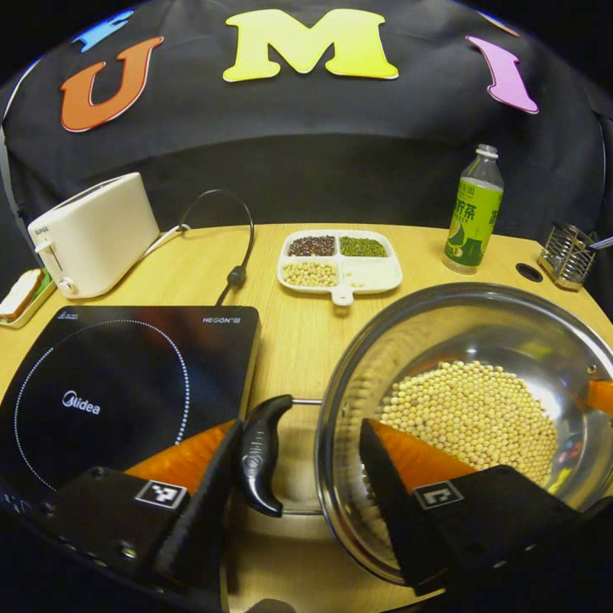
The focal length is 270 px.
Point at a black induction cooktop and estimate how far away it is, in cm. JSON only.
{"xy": [131, 377], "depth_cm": 16.7}
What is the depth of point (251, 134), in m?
0.388
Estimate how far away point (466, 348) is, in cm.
20.1
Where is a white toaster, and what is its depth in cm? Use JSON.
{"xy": [97, 231], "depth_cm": 27.5}
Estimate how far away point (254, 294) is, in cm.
31.3
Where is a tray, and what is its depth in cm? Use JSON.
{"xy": [369, 275], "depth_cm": 31.4}
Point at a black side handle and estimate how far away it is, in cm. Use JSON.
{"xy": [260, 428], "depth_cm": 12.5}
